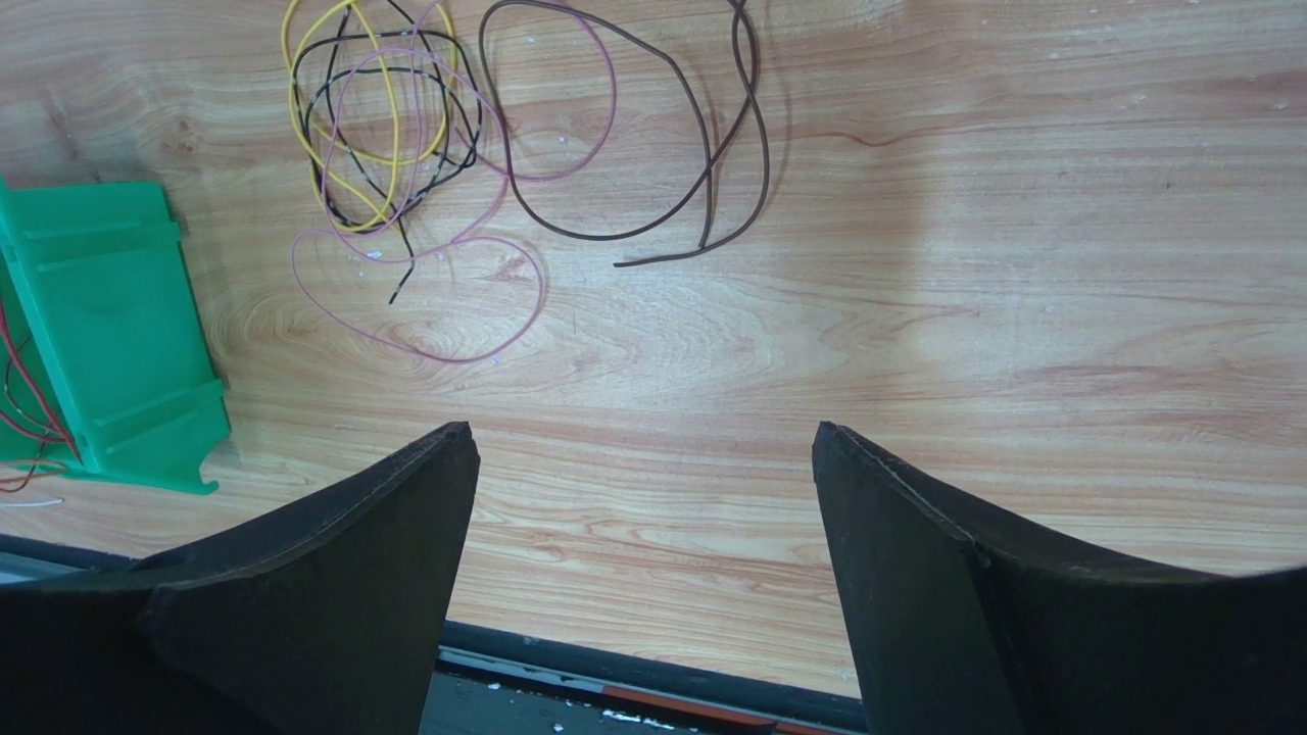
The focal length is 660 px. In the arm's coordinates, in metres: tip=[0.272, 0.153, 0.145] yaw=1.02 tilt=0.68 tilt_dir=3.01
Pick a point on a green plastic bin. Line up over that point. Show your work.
Green plastic bin: pixel (97, 297)
Where the gripper would land: (747, 324)
Error right in the picture ~ -0.304 m
Error up in the picture ~ 0.008 m
Picture right, in the arm's axes = (cos(yaw), sin(yaw)) = (cos(1.02), sin(1.02)) = (0.523, 0.852)
Picture up, in the arm's axes = (-sin(yaw), cos(yaw)) = (-0.852, 0.523)
Move = error right * picture right + error up * picture up = -0.304 * (0.523, 0.852) + 0.008 * (-0.852, 0.523) = (-0.166, -0.255) m
New position = tip + move = (0.272, 0.153) + (-0.166, -0.255) = (0.106, -0.102) m
Length of the move = sqrt((-0.166)**2 + (-0.255)**2) = 0.304 m
Lined up before moving (within 0.02 m)? 0.304 >= 0.02, so no
